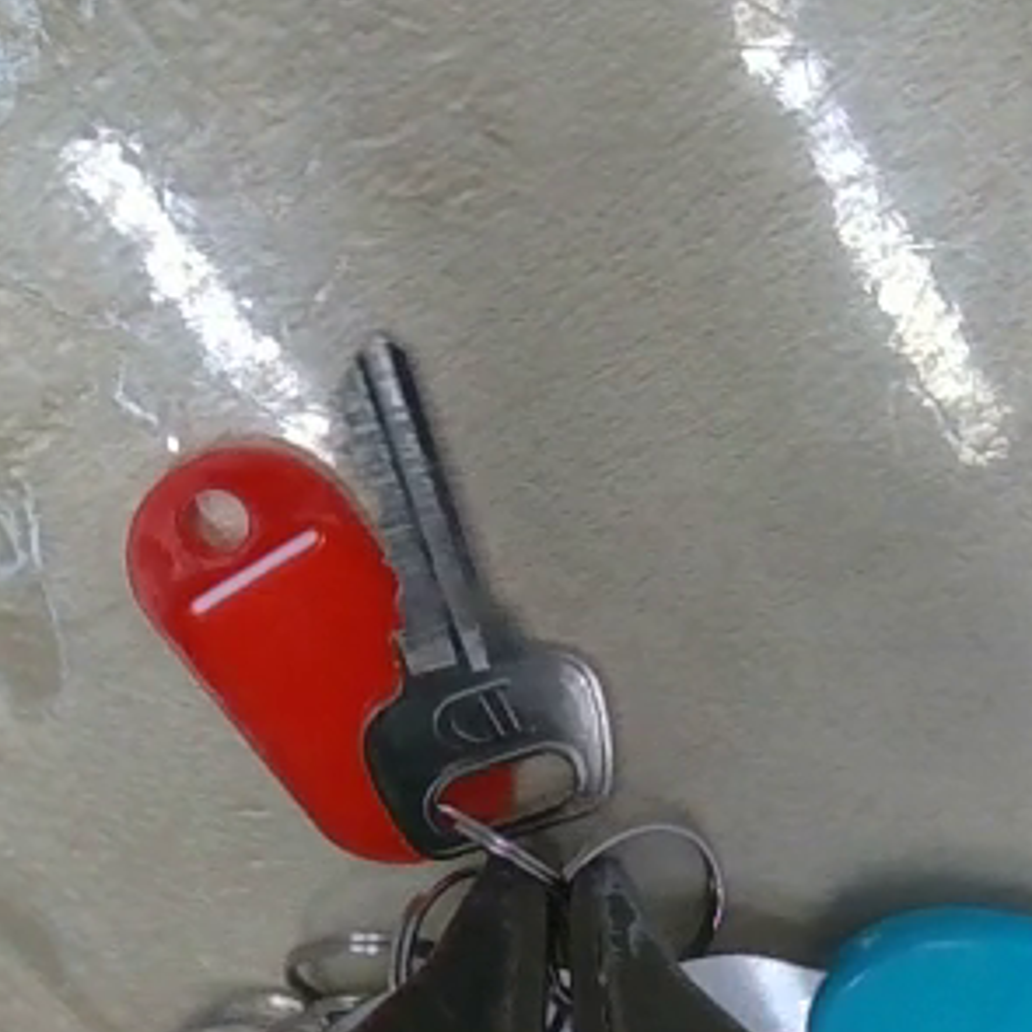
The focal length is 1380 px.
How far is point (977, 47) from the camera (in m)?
0.112
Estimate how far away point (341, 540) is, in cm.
13.0
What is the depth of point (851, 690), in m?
0.142
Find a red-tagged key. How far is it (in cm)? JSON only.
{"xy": [260, 578], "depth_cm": 13.1}
